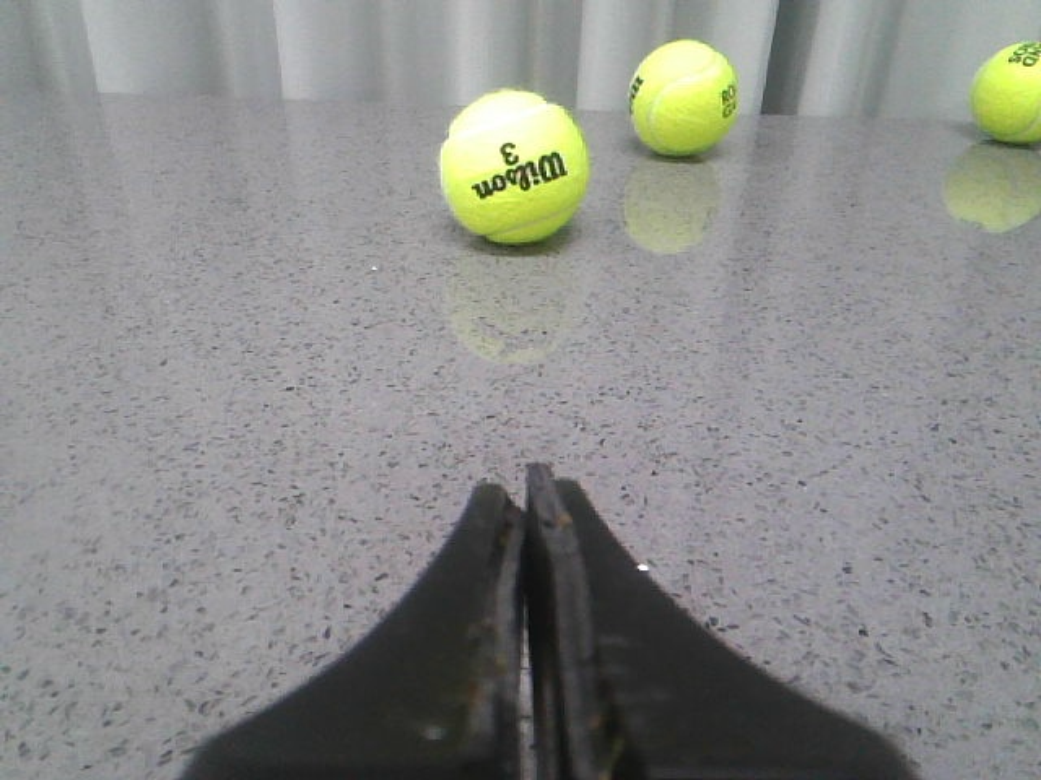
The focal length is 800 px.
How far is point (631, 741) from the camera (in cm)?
5.8
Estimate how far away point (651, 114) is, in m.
0.460
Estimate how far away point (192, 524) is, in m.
0.202
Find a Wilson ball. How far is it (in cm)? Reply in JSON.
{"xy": [516, 164], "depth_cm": 32.8}
